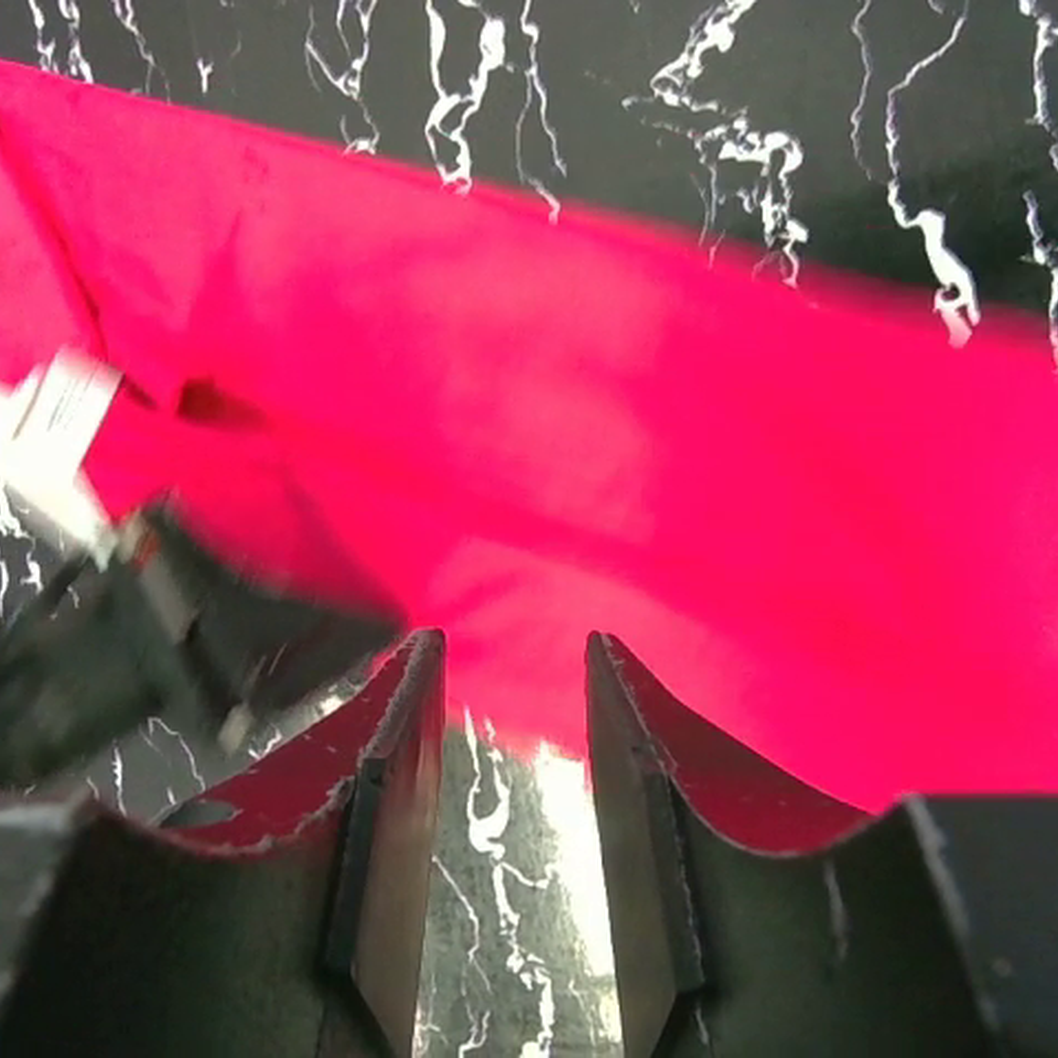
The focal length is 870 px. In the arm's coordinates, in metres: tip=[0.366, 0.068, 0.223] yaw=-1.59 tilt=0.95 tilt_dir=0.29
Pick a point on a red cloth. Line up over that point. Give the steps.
Red cloth: at (907, 556)
Spot straight below the gripper: (727, 591)
Error right in the image ≈ 0.067 m
Error up in the image ≈ 0.014 m
Image right, in the arm's axes = (cos(yaw), sin(yaw)) = (cos(-1.59), sin(-1.59)) = (-0.019, -1.000)
Image up, in the arm's axes = (-sin(yaw), cos(yaw)) = (1.000, -0.019)
Move = error right · image right + error up · image up = 0.067 · (-0.019, -1.000) + 0.014 · (1.000, -0.019) = (0.013, -0.067) m
Goal = tip + move = (0.366, 0.068) + (0.013, -0.067) = (0.379, 0.001) m
Length of the move = √(0.013² + (-0.067)²) = 0.068 m
Lined up already (within 0.02 m)? 0.068 ≥ 0.02, so no
